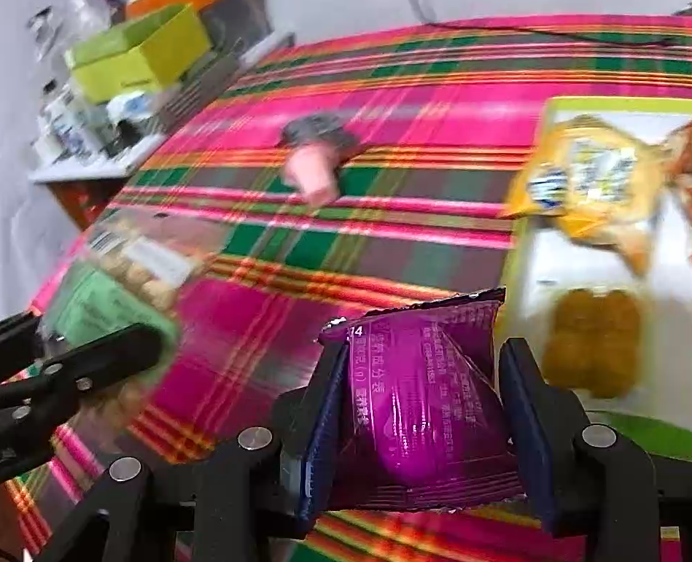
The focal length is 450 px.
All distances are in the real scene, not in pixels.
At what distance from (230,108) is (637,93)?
1.743 ft

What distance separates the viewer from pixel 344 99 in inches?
18.84

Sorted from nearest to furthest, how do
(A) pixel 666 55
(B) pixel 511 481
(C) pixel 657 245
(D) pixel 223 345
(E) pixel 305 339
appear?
(B) pixel 511 481 → (C) pixel 657 245 → (E) pixel 305 339 → (D) pixel 223 345 → (A) pixel 666 55

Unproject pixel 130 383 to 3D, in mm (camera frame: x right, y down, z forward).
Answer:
(-92, 44, 171)

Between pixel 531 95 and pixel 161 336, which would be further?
pixel 531 95

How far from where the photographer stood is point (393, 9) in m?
0.74

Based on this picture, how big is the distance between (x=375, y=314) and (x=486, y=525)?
0.380 ft

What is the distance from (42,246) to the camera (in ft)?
3.77

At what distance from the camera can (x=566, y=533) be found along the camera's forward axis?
62 millimetres

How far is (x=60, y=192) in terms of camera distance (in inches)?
44.25

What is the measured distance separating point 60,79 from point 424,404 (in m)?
0.99

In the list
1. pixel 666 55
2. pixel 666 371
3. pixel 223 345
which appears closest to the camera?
pixel 666 371

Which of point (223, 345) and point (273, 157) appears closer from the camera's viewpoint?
point (223, 345)

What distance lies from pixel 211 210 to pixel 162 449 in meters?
0.24

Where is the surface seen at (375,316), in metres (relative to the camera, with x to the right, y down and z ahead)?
(0.008, 0.010, 0.122)

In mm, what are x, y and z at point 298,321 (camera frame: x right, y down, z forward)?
(-30, 26, 284)

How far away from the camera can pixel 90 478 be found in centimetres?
26.2

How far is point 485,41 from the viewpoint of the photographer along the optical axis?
0.47 metres

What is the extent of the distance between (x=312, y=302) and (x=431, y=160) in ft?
0.49

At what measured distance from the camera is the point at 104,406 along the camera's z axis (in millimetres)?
166

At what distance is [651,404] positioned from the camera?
0.16 meters

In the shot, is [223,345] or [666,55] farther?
[666,55]

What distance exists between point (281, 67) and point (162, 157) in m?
0.24
